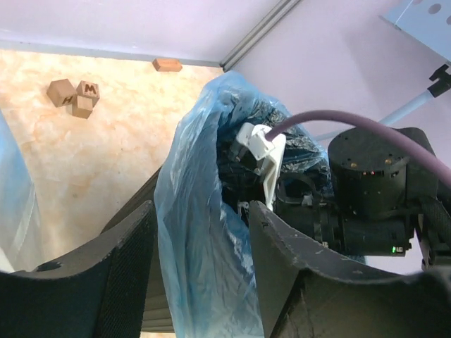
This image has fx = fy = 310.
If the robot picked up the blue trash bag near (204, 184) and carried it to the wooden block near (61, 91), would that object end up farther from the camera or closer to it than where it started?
Farther
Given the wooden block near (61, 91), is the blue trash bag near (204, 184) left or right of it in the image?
Right
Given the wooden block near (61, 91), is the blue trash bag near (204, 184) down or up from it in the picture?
Down
